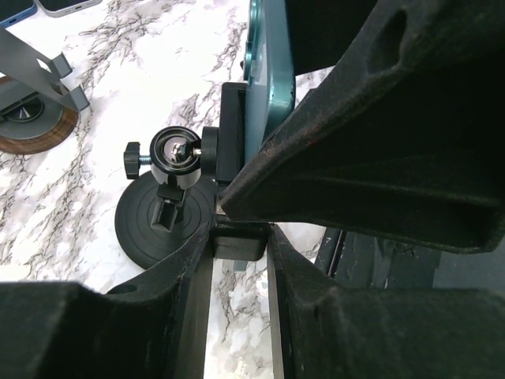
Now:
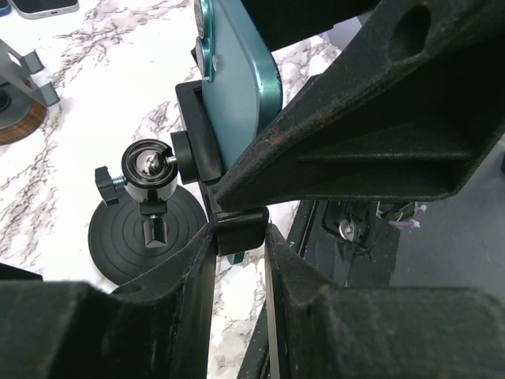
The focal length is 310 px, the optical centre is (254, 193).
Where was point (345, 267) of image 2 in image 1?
[385, 264]
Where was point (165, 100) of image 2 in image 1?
[193, 93]
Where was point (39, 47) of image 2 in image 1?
[66, 47]
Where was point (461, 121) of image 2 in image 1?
moved
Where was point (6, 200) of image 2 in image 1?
[48, 207]
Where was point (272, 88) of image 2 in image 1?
moved
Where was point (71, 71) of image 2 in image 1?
[98, 70]
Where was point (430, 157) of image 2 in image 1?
moved
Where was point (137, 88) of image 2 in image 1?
[165, 82]
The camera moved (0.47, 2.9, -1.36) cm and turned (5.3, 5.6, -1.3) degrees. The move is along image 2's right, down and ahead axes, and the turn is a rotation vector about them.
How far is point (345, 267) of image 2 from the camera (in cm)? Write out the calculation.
Same point in image 1: (385, 264)
Lens distortion: small
Corrected for the turn = (385, 264) rotated by (-5.3, -5.6, 1.3) degrees = (352, 294)
Disparity in y = 294 - 267 = 27 px
Pixels from centre = 294 - 193 = 101 px
Depth = (focal length * move down - pixels from centre * move ahead) / disparity = (310 * 2.9 - 101 * (-1.36)) / 27 = (899 - (-137.36)) / 27 = 1036.36 / 27 = 38.4 cm
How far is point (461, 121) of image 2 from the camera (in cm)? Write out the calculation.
Same point in image 1: it moved, so can't triangulate
Depth by eye ~ 8.1 cm
